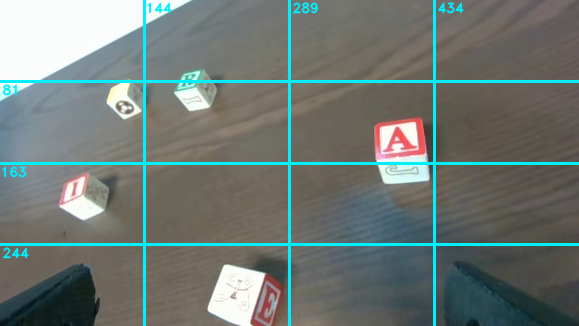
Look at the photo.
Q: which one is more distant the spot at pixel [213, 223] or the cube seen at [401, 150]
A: the spot at pixel [213, 223]
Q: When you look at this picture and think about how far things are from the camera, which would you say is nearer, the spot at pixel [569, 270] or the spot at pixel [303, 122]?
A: the spot at pixel [569, 270]
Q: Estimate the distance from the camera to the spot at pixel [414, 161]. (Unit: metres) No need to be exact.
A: approximately 0.23m
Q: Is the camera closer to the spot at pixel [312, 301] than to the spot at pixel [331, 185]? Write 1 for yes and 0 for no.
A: 1
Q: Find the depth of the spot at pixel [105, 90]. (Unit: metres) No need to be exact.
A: approximately 0.50m
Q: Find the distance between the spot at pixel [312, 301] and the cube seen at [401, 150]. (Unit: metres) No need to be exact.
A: approximately 0.11m
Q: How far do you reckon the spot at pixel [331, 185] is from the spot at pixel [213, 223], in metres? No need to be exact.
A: approximately 0.10m
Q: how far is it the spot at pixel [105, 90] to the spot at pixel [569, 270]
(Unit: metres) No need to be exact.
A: approximately 0.53m
